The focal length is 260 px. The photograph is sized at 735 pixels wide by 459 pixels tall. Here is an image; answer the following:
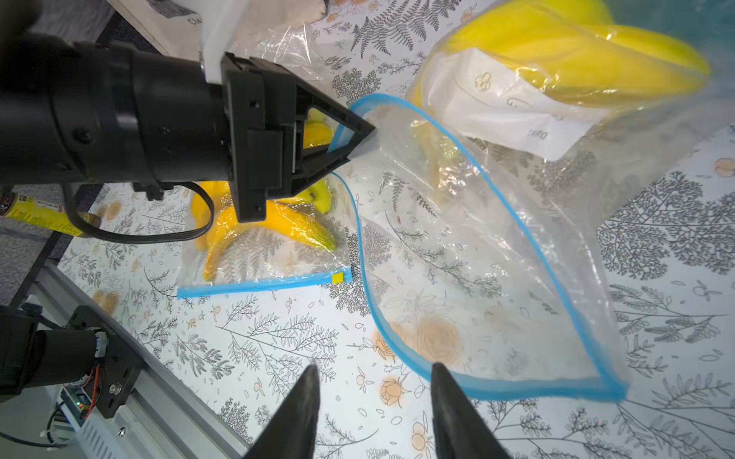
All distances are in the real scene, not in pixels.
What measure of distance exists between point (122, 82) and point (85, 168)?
4.2 cm

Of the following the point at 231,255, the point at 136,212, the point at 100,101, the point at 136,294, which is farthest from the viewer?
the point at 136,212

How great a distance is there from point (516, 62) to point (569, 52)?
35 mm

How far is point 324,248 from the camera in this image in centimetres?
27.6

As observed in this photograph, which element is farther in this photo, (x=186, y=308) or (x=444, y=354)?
(x=186, y=308)

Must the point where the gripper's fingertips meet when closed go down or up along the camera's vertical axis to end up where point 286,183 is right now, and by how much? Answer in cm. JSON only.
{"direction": "up", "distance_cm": 7.8}

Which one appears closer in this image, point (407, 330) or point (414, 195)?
point (407, 330)

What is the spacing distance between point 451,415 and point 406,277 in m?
0.174

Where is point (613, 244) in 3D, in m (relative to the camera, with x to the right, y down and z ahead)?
(0.185, 0.009, 0.197)

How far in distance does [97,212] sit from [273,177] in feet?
1.911

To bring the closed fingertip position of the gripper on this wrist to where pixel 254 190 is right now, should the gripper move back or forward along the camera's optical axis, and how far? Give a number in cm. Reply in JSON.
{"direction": "forward", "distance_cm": 4.6}

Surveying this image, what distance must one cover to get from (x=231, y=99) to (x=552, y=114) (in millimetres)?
168

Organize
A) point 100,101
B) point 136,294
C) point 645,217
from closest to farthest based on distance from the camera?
point 100,101, point 645,217, point 136,294

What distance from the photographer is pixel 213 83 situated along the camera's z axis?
12.8 centimetres

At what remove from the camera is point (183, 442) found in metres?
0.277

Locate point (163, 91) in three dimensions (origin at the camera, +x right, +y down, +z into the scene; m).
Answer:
(-0.096, -0.060, 0.118)

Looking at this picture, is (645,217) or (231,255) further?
(231,255)

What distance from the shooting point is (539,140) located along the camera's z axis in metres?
0.153

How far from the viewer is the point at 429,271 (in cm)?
23.9

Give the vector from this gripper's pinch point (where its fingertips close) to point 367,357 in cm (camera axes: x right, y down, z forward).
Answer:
(-0.4, 5.7, 14.1)

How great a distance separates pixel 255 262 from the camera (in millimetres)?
314

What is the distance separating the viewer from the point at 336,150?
0.617ft

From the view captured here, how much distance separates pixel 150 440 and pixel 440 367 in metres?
0.384

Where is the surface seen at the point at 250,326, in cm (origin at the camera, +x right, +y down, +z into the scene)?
(-13.6, 10.1, 29.0)

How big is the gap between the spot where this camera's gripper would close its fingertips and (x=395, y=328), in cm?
14.4

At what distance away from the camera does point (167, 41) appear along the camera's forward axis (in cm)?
47.4

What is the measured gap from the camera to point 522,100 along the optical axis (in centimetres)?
15.4
